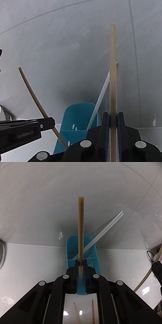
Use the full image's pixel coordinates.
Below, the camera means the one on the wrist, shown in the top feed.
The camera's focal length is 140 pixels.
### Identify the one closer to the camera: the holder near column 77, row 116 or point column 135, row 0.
Point column 135, row 0.

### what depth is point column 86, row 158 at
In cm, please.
~7.1 cm.

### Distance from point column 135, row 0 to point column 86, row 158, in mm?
~200 mm.

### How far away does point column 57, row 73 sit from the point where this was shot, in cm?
~30.8 cm.

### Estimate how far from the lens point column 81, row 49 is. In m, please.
~0.250 m.

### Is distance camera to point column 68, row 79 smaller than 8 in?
No.

